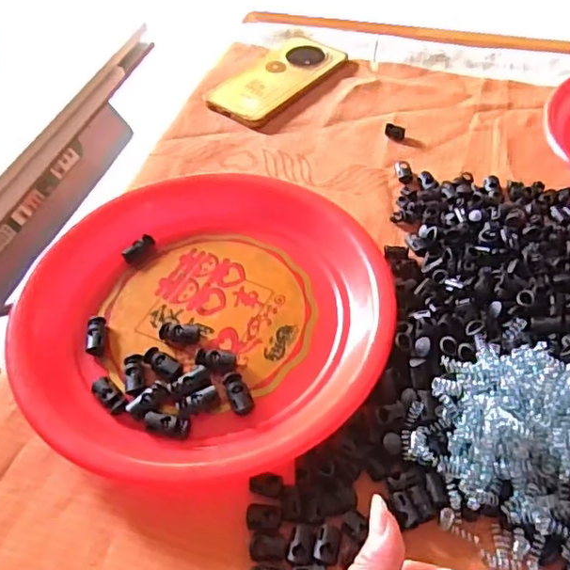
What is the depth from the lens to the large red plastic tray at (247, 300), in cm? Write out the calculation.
Edge pixels: (6, 329), (394, 329)
True size across the view ≈ 28.0 cm
Apparent size = 394 - 6 = 388 px
Focal length ≈ 580 px
Depth = focal length · true size / apparent size = 580 · 28.0 / 388 = 41.9 cm
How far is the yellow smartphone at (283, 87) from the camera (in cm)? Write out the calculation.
Edge pixels: (225, 116), (330, 46)
True size across the view ≈ 13.4 cm
Apparent size = √((330 - 225)² + (116 - 46)²) = 126 px
Depth = focal length · true size / apparent size = 580 · 13.4 / 126 = 61.7 cm
